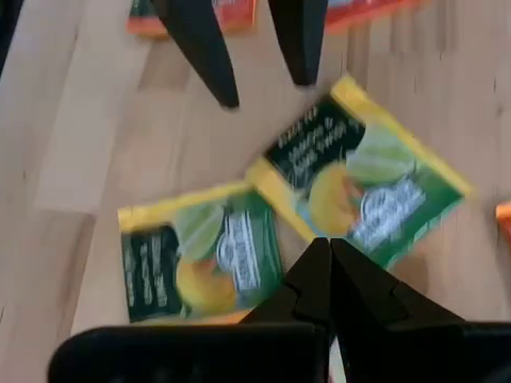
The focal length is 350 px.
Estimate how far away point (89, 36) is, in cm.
20.8
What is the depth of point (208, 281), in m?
0.153
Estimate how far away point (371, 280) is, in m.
0.075
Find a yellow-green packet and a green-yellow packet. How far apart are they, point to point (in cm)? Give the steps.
Yellow-green packet: at (348, 176), depth ~ 15.1 cm
Green-yellow packet: at (201, 259), depth ~ 15.6 cm
Offset in the image plane ~ 7.5 cm
Depth offset = 15.6 - 15.1 = 0.5 cm
Total distance = sqrt(offset in the image plane**2 + depth offset**2) = sqrt(7.5**2 + 0.5**2) = 7.5 cm
